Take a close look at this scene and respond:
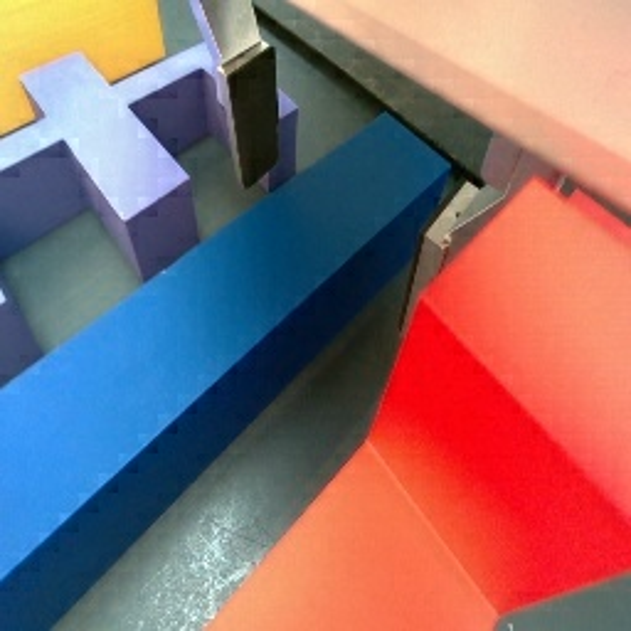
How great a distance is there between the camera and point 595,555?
42 millimetres

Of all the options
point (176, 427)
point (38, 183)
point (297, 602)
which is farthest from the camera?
point (38, 183)

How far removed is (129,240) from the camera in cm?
15.5

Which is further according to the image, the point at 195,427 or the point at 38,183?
the point at 38,183

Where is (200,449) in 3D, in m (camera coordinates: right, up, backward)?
(-0.035, -0.033, -0.126)

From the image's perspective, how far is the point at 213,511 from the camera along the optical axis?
13.1 centimetres

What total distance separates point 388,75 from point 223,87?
131 millimetres

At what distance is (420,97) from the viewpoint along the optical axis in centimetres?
22.3

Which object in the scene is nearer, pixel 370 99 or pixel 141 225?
pixel 141 225

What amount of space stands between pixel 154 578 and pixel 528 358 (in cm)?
12.2

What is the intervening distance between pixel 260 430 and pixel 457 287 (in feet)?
0.36

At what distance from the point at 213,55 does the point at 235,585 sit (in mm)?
138

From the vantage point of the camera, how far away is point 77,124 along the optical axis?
0.17m

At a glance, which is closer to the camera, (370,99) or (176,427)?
(176,427)

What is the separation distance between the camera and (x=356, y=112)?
0.24 metres

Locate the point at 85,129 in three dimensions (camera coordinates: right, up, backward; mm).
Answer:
(-100, 62, -170)

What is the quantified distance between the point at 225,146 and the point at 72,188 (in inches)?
3.11

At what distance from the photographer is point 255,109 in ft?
0.49

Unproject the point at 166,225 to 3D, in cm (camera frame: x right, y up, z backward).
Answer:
(-6.0, 2.9, -16.3)

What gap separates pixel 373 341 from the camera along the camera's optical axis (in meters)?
0.17

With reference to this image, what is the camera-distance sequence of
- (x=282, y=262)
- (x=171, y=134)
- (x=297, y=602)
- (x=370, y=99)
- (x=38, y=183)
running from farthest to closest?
(x=370, y=99)
(x=171, y=134)
(x=38, y=183)
(x=282, y=262)
(x=297, y=602)

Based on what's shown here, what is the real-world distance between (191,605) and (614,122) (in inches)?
5.26

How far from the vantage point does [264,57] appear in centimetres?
14.3
